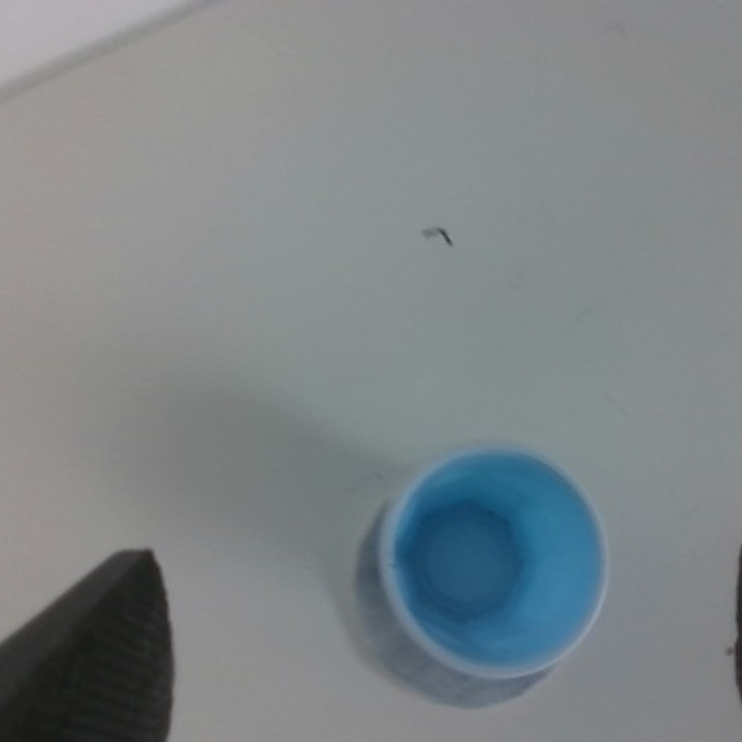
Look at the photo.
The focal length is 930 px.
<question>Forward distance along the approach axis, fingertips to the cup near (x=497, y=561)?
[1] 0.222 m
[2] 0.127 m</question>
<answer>1</answer>
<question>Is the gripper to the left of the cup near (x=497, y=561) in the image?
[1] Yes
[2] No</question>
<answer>1</answer>
